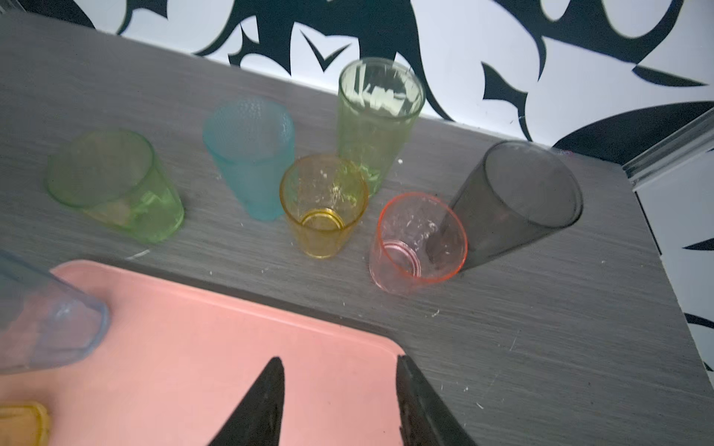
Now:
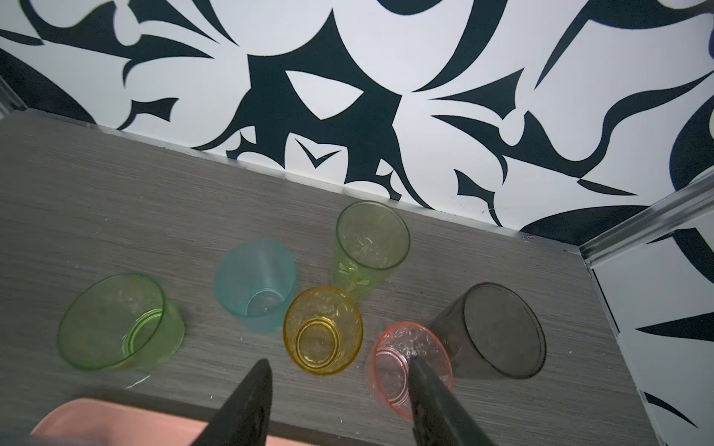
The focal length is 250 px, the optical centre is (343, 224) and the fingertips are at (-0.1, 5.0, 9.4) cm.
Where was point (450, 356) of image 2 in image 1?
[466, 230]
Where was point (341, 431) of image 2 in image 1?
[343, 312]
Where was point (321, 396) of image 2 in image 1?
[322, 280]
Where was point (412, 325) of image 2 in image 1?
[423, 196]
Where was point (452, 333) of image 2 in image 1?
[469, 198]
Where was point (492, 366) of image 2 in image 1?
[516, 214]
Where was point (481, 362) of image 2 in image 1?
[502, 209]
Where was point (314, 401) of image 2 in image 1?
[315, 283]
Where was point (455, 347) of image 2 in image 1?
[472, 213]
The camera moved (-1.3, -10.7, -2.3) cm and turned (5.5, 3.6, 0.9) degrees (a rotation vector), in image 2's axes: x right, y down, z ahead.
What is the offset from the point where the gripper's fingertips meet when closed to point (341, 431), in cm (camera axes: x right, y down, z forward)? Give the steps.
In image 1: (343, 312)
Lens distortion: small, but non-square pixels can throw off triangulation
Depth ~ 28.8 cm
Right of the camera ~ -0.2 cm
Down from the camera ~ 22.3 cm
From the fingertips = (right, down, depth) - fingertips = (-0.2, 22.3, 28.8) - (-0.1, 5.0, 9.4) = (-0.1, 17.3, 19.4) cm
Is that point where the fingertips would close? no
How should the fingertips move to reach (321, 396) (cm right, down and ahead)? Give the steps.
In image 1: (322, 280)
Lens distortion: small, but non-square pixels can throw off triangulation
Depth ~ 30.4 cm
Right of the camera ~ -2.7 cm
Down from the camera ~ 19.5 cm
From the fingertips = (right, down, depth) - fingertips = (-2.7, 19.5, 30.4) - (-0.1, 5.0, 9.4) = (-2.6, 14.5, 21.0) cm
Is that point where the fingertips would close? no
